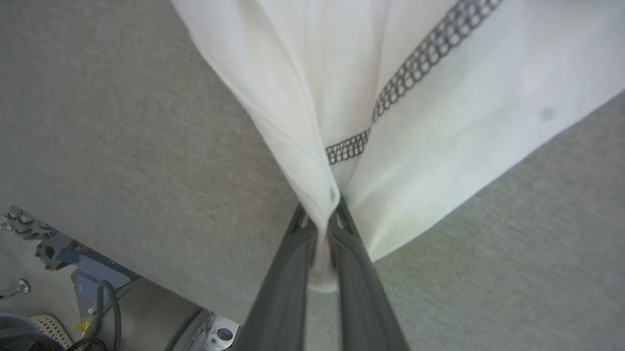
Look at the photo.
### Guess how far pixel column 78, row 140 is from the lens. Use meters. Reply in plain English.
Measured from the camera, pixel column 78, row 140 is 0.116 meters away.

### what depth is pixel column 120, row 58 at
Use meters. Reply in plain English.
Pixel column 120, row 58 appears at a camera distance of 0.103 meters.

### i need the depth for pixel column 70, row 142
Use meters. Reply in plain English.
The range from the camera to pixel column 70, row 142 is 0.117 meters.

### How far away from the viewer does pixel column 144, row 19 sit? Use meters. Reply in plain English.
From the viewpoint of this photo, pixel column 144, row 19 is 0.097 meters away.

### If I'm looking through this camera, how far away is pixel column 87, row 110? Use meters. Reply in plain English.
From the viewpoint of this photo, pixel column 87, row 110 is 0.112 meters away.

### Depth estimate for pixel column 117, row 51, please. Use meters. Reply in plain English.
Looking through the camera, pixel column 117, row 51 is about 0.102 meters away.

### How far away does pixel column 203, row 249 sit from the point where this was shot? Use meters. Reply in plain English.
The distance between the lens and pixel column 203, row 249 is 0.120 meters.

